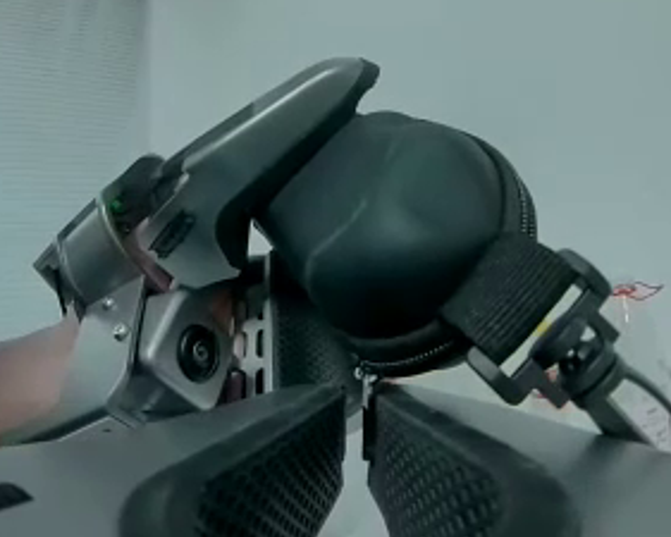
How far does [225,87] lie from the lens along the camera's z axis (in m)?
1.23

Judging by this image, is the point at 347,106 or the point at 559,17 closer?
the point at 347,106

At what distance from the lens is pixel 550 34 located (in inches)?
17.71

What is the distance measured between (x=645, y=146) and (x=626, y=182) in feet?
0.20

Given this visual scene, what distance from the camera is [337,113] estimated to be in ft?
0.39

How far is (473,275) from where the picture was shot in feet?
0.28

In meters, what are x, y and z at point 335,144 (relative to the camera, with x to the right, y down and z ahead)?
(0.000, -0.043, 0.119)

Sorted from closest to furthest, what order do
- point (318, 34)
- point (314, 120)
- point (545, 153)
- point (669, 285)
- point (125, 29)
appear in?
point (314, 120) → point (669, 285) → point (545, 153) → point (318, 34) → point (125, 29)

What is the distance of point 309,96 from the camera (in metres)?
0.12

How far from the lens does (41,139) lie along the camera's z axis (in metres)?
0.94

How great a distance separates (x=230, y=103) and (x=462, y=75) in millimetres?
926

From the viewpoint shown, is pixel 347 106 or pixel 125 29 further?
pixel 125 29

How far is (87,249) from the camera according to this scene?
121 millimetres

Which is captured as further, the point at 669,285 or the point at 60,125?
the point at 60,125

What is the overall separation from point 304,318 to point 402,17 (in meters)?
0.77

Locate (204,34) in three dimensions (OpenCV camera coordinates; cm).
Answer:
(-58.2, -97.9, 129.9)

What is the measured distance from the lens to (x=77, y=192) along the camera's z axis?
1.01 m

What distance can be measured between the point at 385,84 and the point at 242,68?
0.69 metres

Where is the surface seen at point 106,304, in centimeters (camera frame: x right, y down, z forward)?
(-8.2, 1.5, 11.9)

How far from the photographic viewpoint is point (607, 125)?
423mm

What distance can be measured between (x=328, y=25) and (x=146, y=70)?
2.587 feet

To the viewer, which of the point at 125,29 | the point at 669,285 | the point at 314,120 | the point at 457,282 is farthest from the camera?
the point at 125,29
